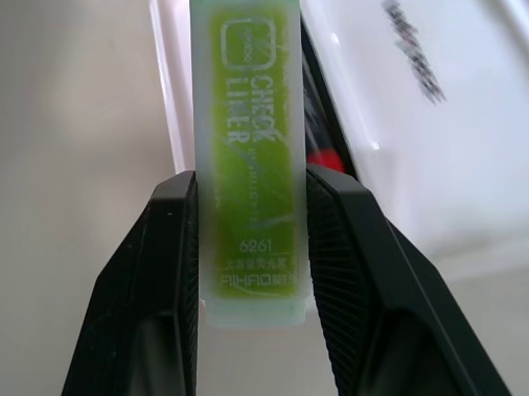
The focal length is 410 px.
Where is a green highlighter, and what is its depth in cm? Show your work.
Pixel: (245, 103)
Edge pixels: (194, 111), (303, 107)
Apparent size = √((303 - 194)² + (111 - 107)²) = 109 px
True size ≈ 2.4 cm
Depth = focal length × true size / apparent size = 410 × 2.4 / 109 = 9.0 cm
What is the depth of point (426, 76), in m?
0.169
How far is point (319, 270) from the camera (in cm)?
8.2
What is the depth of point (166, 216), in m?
0.073
